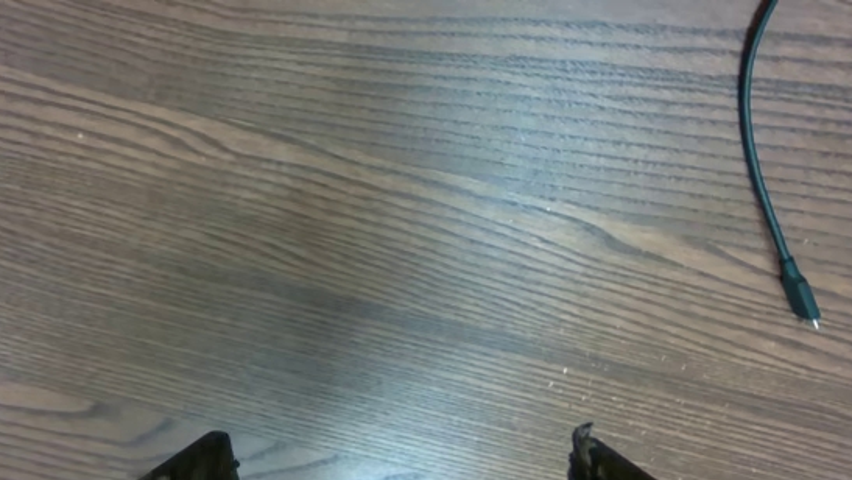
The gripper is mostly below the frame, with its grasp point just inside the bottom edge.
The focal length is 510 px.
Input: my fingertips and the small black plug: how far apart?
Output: ~265 millimeters
